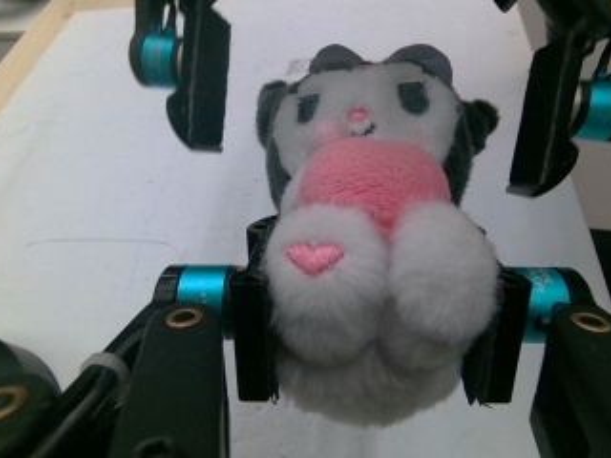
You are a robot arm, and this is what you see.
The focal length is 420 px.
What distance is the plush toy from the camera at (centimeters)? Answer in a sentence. The camera is separated from the plush toy by 6.8cm.
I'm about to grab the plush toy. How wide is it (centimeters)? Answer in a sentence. To fit around the plush toy, the fingers should spread 3.8cm.
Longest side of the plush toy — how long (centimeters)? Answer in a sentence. Physically, the plush toy is about 7.6cm in length.
